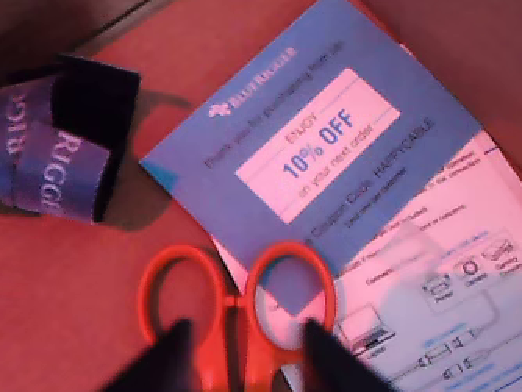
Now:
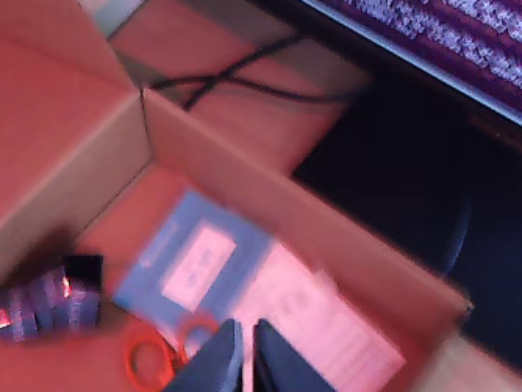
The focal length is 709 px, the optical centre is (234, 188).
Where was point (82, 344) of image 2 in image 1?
[71, 232]
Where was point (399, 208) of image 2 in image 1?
out of view
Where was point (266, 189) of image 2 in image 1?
[518, 10]
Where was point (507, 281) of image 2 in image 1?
out of view
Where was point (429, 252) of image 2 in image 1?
out of view
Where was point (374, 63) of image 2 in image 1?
out of view
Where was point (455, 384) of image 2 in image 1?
out of view
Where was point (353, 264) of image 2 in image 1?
out of view
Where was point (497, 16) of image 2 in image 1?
out of view
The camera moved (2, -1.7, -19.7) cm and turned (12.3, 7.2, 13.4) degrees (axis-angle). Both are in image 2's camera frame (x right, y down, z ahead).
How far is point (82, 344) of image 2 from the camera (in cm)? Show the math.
In image 1: (71, 232)
Lens distortion: small
Without the rotation = (71, 232) rotated by (-12.3, -7.2, -13.4) degrees = (0, 444)
Shift in y = 444 - 344 = 100 px
Pixels from centre = 444 - 188 = 256 px
Depth = (focal length · move down - pixels from centre · move ahead) / shift = (709 · (-1.7) - 256 · (-19.7)) / 100 = (-1205.3 - (-5043.2)) / 100 = 3837.9 / 100 = 38.4 cm
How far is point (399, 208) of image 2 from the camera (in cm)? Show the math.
In image 1: out of view, so can't triangulate
Estimated depth ≈ 41.3 cm
